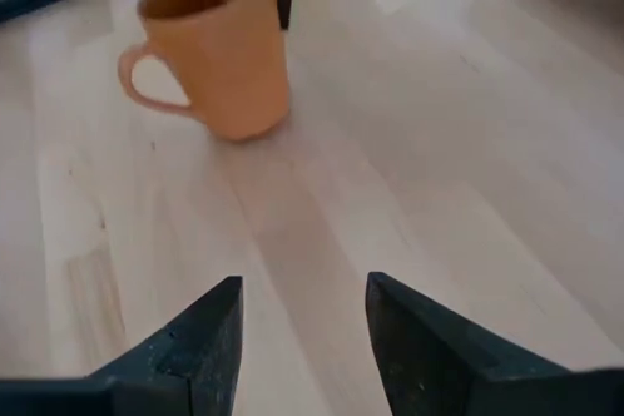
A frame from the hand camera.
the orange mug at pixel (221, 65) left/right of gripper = Left.
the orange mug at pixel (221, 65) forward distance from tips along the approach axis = 17.4 cm.
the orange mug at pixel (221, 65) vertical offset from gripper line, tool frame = Up by 6.0 cm.
